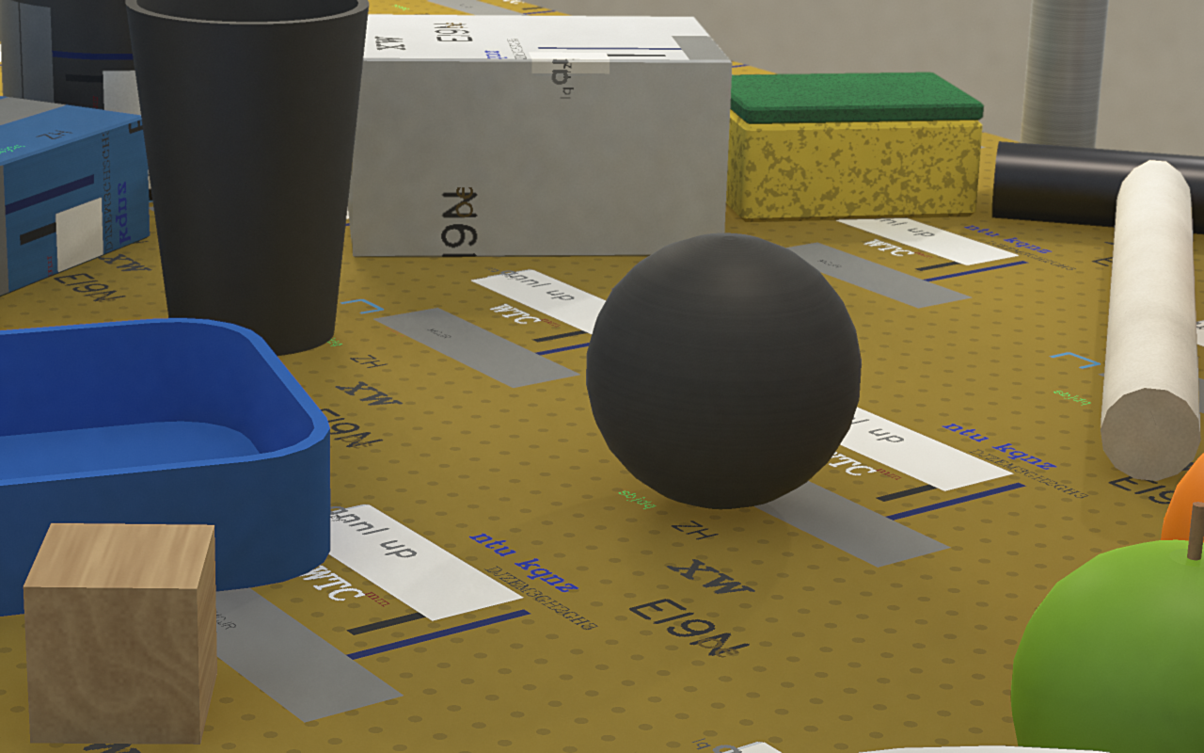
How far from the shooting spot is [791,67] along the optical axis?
382.0 cm

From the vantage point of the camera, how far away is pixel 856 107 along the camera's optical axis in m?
0.878

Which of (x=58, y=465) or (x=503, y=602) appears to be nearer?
(x=503, y=602)

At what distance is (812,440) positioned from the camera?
0.597 m

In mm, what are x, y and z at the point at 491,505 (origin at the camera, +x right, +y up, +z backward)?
(-27, -31, -621)

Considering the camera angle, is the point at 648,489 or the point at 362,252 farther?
the point at 362,252

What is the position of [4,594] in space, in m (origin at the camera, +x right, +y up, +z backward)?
(-0.129, -0.047, -0.549)

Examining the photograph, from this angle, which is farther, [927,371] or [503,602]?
[927,371]

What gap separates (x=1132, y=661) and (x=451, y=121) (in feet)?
1.391

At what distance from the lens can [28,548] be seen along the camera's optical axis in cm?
54.7

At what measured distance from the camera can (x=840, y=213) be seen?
2.916ft

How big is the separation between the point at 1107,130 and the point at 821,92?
2.876 meters

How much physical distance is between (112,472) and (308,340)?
186mm

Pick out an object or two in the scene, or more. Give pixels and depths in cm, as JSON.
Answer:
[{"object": "hammer", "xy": [1141, 283], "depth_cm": 73.5}, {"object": "block", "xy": [121, 633], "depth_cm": 48.7}]

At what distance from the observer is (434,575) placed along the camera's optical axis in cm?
57.8

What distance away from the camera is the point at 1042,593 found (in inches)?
22.79

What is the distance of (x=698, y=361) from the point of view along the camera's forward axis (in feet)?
1.921

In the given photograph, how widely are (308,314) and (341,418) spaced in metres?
0.060
